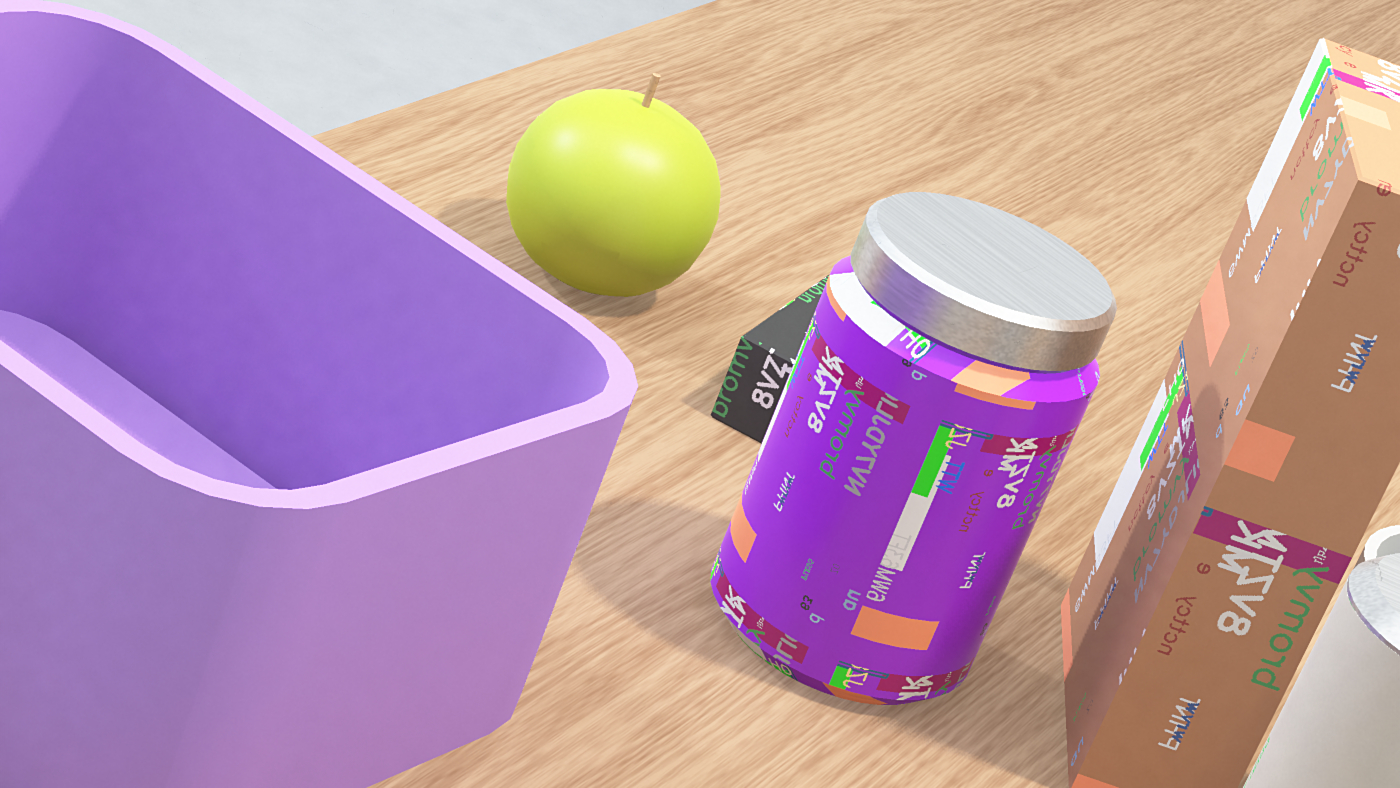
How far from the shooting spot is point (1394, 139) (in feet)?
2.623

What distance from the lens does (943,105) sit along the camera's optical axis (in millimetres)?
1252

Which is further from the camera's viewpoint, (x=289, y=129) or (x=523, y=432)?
(x=289, y=129)

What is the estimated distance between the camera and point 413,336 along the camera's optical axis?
0.800m

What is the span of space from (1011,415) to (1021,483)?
0.022 metres

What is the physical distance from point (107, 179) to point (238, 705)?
21.0 cm

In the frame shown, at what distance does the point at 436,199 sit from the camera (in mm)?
1024

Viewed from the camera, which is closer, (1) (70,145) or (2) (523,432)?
(2) (523,432)

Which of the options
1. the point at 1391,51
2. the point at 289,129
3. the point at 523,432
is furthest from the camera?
the point at 1391,51

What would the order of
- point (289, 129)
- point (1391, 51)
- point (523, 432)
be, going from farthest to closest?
point (1391, 51) > point (289, 129) > point (523, 432)

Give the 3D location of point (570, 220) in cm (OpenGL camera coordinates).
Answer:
(-3.7, 5.0, -97.1)

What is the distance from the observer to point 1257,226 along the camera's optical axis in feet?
2.791

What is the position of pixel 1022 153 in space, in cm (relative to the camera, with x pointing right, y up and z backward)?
(11.8, 8.8, -123.6)

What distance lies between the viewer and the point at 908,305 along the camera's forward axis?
2.626 ft

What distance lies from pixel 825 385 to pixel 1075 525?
18.2 centimetres

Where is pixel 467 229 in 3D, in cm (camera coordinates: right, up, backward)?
(-7.0, 4.9, -101.3)

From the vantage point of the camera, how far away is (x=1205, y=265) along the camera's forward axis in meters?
1.199

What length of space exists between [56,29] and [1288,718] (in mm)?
347

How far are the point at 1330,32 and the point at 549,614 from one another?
83.2cm

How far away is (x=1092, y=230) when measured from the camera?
3.909 ft

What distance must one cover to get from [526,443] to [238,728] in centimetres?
8.6

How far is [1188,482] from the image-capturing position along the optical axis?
2.718 ft

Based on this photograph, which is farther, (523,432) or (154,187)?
(154,187)
